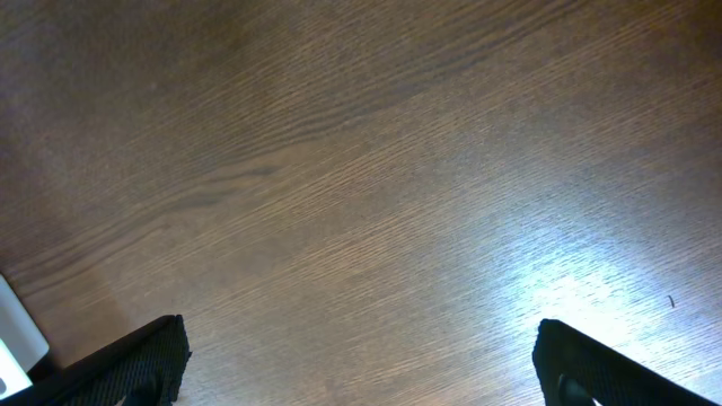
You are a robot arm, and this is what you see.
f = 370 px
Operator: what is distance of the spot at (295, 356) to the camera
I need it in inches.
Robot: 11.9in.
Operator: How far would I have to move to get from the spot at (639, 152) to the spot at (560, 46) in a straight line in inches?
Robot: 3.7in.
Operator: Is the spot at (639, 152) less than 5in from the camera? Write 1 for yes and 0 for no.
Robot: 0
Operator: How far away from the viewer does the spot at (560, 46) sit in inches?
Robot: 9.7in.
Operator: Could you estimate how far the spot at (352, 104) is from the camera in inches?
Robot: 10.3in.
Operator: Please tell me the depth of the spot at (600, 252) as seen from the camera. I need it in inches.
Robot: 10.7in.
Operator: What's the straight distance from the spot at (352, 104) over to the spot at (337, 361) in inches?
Robot: 8.1in.
Operator: At what distance from the camera does the spot at (514, 160) appear in inches?
Robot: 10.3in.
